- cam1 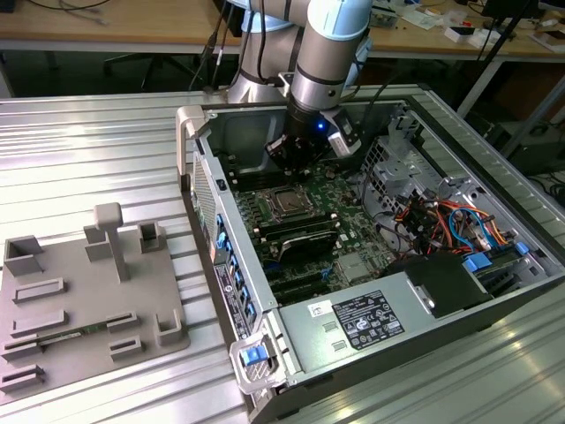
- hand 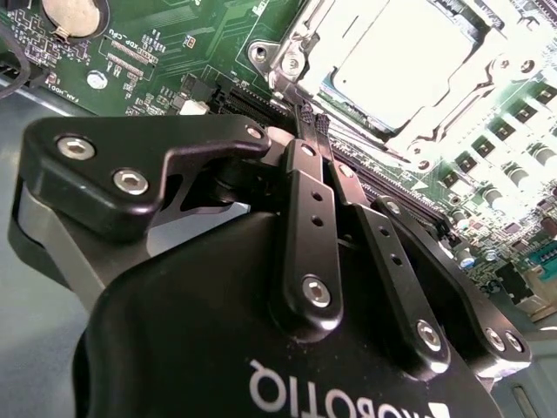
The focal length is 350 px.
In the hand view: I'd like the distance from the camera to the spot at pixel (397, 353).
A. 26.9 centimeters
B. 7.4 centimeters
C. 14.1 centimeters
B

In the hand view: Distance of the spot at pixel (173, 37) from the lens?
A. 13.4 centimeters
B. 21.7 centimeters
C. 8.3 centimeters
A

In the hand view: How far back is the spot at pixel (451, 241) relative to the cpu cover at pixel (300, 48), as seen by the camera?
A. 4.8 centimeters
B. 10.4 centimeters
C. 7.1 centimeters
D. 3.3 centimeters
A

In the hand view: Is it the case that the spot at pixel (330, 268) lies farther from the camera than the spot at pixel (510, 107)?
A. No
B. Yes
A

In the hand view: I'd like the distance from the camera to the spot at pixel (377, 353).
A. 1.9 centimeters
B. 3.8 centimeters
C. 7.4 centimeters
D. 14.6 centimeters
C

